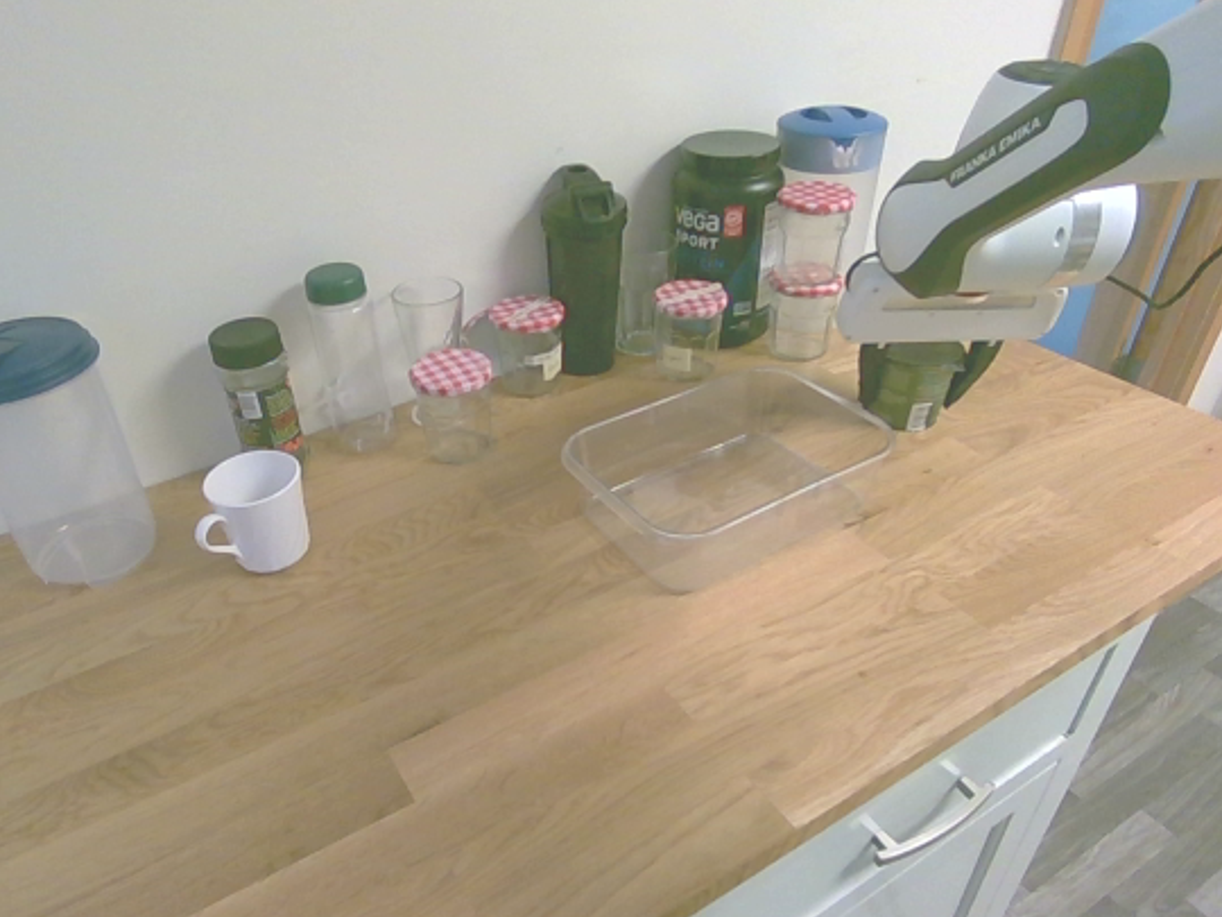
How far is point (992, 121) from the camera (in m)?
0.674
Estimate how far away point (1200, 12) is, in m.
0.448
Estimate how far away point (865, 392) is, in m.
0.910
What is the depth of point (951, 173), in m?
0.596
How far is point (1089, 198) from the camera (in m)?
0.617
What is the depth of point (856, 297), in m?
0.807
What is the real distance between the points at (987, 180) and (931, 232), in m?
0.059
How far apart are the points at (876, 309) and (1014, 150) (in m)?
0.279
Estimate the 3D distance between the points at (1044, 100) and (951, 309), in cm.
31.6
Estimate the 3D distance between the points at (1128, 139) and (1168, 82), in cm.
2.9
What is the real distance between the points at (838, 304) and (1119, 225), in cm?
25.1
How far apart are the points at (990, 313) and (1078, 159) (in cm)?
34.3
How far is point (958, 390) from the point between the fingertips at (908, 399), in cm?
4.8
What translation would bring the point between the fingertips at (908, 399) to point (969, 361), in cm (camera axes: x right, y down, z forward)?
3.7, -3.2, -5.3
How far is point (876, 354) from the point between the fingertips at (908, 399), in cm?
9.2
